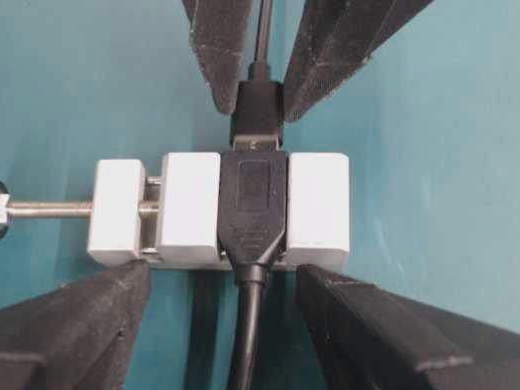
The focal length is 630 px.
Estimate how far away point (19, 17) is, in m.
0.206
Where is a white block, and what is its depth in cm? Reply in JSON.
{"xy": [188, 198], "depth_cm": 15.1}
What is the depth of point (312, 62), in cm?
13.5
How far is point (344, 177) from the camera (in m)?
0.147
